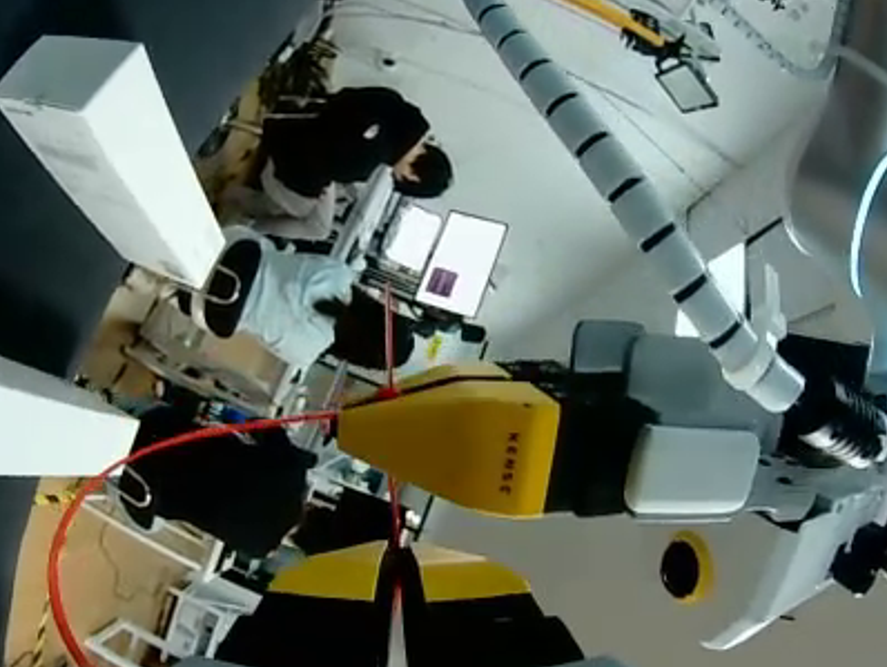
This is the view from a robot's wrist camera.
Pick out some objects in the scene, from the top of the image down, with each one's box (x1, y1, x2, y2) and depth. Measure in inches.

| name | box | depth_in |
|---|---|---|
| computer monitor | [383, 201, 444, 274] | 104.9 |
| computer monitor | [415, 212, 508, 319] | 100.7 |

